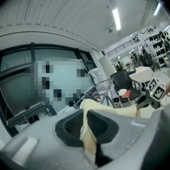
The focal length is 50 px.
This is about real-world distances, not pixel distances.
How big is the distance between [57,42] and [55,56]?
510mm

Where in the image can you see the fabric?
(89, 141)

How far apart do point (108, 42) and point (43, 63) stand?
401.5 centimetres

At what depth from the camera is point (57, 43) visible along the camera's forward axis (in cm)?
118.9

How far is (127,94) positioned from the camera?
878 millimetres

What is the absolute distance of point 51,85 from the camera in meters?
0.932

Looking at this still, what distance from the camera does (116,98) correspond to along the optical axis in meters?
1.398

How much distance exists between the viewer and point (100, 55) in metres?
3.265

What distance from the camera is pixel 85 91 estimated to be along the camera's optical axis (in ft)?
5.247

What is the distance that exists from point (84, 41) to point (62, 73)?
1971mm

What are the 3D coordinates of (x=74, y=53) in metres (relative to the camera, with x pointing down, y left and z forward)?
(-1.349, 0.429, 1.908)

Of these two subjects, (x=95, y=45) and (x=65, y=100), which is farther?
(x=95, y=45)

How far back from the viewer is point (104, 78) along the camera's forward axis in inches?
101.58

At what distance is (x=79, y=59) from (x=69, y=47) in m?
0.618

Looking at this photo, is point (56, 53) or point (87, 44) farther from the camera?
point (87, 44)

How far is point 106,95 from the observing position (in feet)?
1.777

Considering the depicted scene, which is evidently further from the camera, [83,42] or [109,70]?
[109,70]

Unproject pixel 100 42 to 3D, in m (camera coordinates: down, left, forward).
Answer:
(-2.640, -0.959, 2.468)
